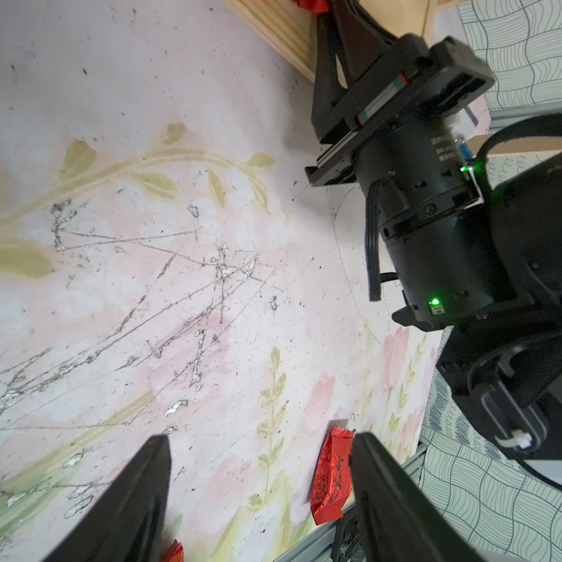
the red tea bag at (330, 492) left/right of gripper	right
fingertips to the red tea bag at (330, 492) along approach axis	15.7cm
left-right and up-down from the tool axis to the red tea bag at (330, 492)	right by 8.1cm and down by 29.0cm
